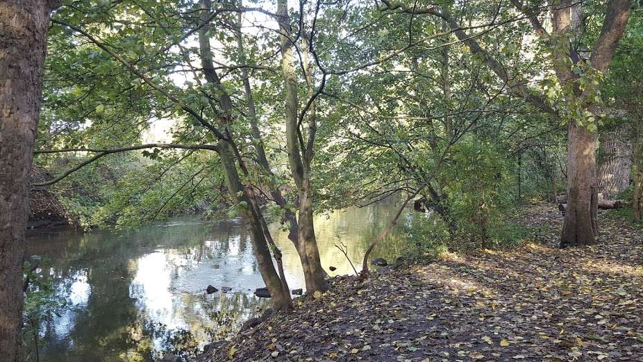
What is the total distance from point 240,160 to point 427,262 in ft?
16.0

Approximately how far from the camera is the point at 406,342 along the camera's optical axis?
4.52 metres

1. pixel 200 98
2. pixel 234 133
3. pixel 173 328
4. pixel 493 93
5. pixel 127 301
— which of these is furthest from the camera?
pixel 127 301

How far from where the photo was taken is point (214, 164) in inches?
276

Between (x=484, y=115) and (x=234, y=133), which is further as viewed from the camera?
(x=484, y=115)

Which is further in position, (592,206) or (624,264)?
(592,206)

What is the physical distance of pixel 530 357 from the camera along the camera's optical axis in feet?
12.2

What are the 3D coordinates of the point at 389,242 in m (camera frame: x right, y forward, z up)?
(2.74, 16.28, -2.45)

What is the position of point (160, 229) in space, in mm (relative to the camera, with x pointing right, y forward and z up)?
(-8559, 22080, -2600)

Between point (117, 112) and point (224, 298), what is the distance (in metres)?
6.25

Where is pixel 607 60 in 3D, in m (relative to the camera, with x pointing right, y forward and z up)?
(5.88, 8.32, 2.48)

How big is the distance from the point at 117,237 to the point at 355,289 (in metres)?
16.4

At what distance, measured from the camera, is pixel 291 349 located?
16.7 feet

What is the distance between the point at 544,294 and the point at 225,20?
21.2 feet

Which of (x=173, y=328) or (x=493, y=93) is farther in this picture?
(x=173, y=328)

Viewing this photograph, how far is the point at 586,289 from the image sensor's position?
5.84 meters

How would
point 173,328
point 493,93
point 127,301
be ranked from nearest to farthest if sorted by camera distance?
point 493,93 < point 173,328 < point 127,301

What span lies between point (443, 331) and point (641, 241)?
262 inches

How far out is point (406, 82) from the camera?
9.60 m

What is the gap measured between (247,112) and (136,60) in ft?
10.9

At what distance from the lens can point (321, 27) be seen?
21.1 feet

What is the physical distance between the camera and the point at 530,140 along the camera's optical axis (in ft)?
51.2

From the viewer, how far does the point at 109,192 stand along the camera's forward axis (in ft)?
28.9
